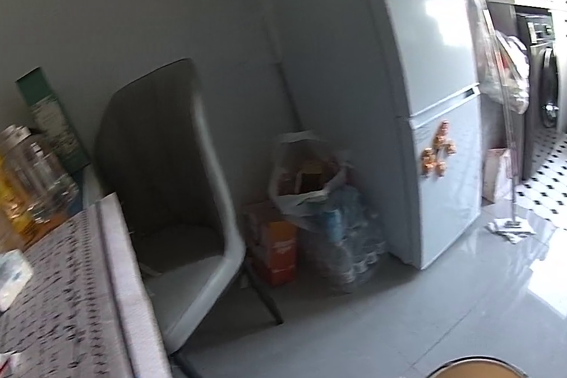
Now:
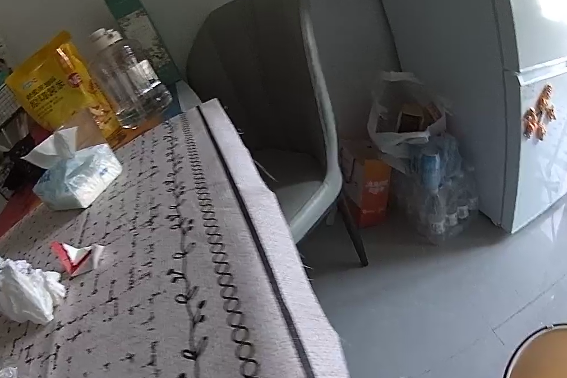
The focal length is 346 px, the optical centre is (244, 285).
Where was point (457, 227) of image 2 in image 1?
[368, 272]
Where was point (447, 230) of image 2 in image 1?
[358, 278]
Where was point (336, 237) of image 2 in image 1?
[249, 300]
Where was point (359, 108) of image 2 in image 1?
[262, 172]
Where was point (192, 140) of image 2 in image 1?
[89, 243]
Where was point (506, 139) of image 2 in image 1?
[405, 183]
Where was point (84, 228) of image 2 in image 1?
[4, 332]
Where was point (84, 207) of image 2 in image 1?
[3, 310]
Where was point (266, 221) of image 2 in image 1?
[138, 330]
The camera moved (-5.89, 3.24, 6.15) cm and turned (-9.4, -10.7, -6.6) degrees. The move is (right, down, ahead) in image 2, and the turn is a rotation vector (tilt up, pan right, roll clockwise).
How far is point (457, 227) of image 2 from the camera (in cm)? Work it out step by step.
In image 1: (368, 272)
Lens distortion: too large to triangulate
Estimated depth ≈ 100.1 cm
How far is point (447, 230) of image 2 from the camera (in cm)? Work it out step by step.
In image 1: (358, 278)
Lens distortion: too large to triangulate
Estimated depth ≈ 99.9 cm
